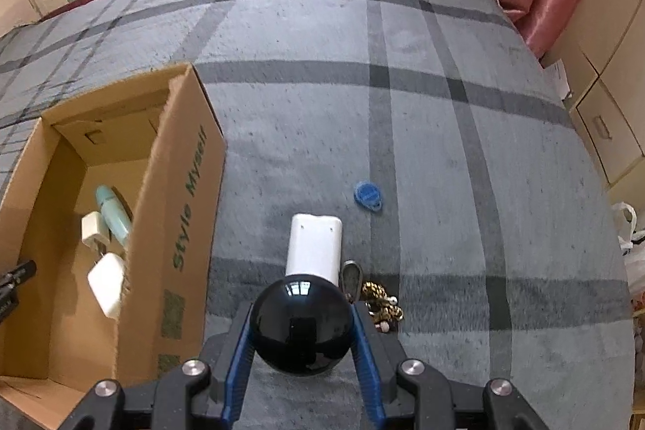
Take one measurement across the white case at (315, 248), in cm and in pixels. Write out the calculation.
Real span ≈ 4.6 cm
Endpoints: (288, 245), (341, 251)
Apparent span = √((341 - 288)² + (251 - 245)²) = 53 px
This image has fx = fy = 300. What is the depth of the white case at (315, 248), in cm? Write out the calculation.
Depth = focal length · real span / apparent span = 300 · 4.6 / 53 = 26.0 cm
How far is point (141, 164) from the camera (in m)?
0.32
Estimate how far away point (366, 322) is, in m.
0.10
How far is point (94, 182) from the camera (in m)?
0.32
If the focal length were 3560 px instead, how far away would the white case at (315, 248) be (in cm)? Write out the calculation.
Depth = focal length · real span / apparent span = 3560 · 4.6 / 53 = 309.0 cm
